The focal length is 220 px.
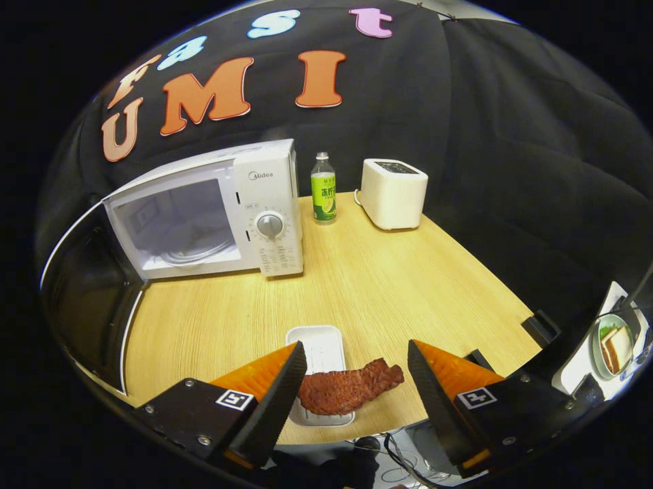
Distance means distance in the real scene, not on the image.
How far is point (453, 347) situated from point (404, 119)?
0.827m

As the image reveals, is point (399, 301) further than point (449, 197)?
No

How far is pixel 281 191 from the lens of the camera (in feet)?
1.011

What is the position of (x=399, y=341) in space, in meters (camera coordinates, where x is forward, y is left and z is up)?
(0.269, -0.100, -0.159)

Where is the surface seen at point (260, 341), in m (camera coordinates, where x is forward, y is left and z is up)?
(0.290, 0.105, -0.164)

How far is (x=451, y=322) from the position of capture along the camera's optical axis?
281 millimetres

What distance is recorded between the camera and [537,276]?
0.494 meters

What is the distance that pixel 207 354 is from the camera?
0.263 m

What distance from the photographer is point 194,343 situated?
0.279m

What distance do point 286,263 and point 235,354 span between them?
203 mm

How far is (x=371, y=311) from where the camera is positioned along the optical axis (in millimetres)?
326

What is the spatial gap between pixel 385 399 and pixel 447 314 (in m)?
0.187

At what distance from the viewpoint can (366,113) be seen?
0.636 m

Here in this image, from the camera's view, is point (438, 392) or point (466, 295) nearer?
point (438, 392)

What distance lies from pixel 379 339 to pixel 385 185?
0.366 metres

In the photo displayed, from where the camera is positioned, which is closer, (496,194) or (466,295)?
(466,295)

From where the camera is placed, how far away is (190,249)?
437mm
